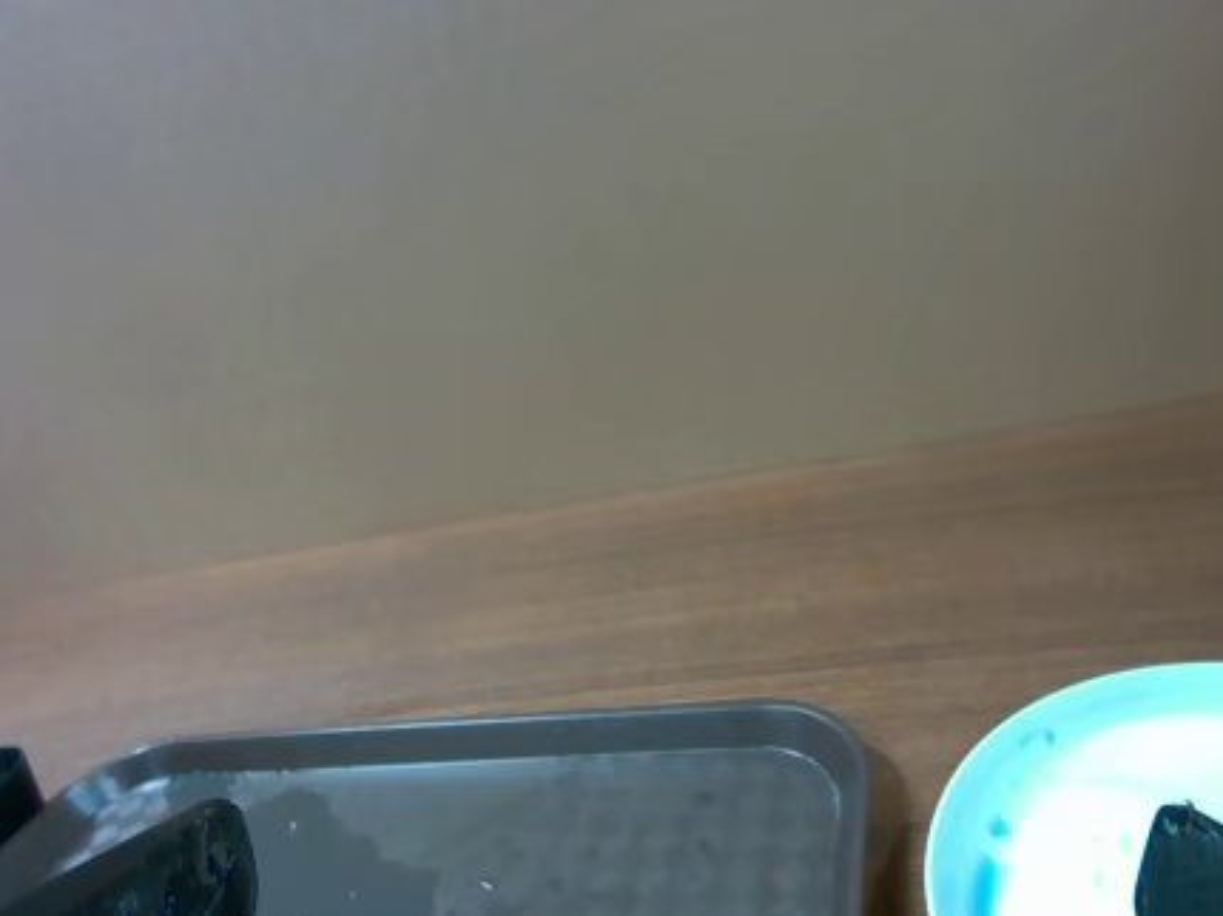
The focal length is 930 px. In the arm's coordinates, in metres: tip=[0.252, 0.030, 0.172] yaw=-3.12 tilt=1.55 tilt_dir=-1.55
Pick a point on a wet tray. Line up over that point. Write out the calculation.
Wet tray: pixel (587, 869)
Spot straight below the gripper: below the picture
Offset right in the picture ≈ -0.088 m
Offset up in the picture ≈ 0.182 m
Picture right, in the arm's axes = (cos(yaw), sin(yaw)) = (cos(-3.12), sin(-3.12)) = (-1.000, -0.022)
Picture up, in the arm's axes = (-sin(yaw), cos(yaw)) = (0.022, -1.000)
Move = offset right * picture right + offset up * picture up = -0.088 * (-1.000, -0.022) + 0.182 * (0.022, -1.000) = (0.092, -0.180) m
Goal = tip + move = (0.252, 0.030) + (0.092, -0.180) = (0.344, -0.150) m
Distance to move = sqrt(0.092^2 + (-0.180)^2) = 0.202 m
Lined up already (within 0.02 m)? 0.202 >= 0.02, so no
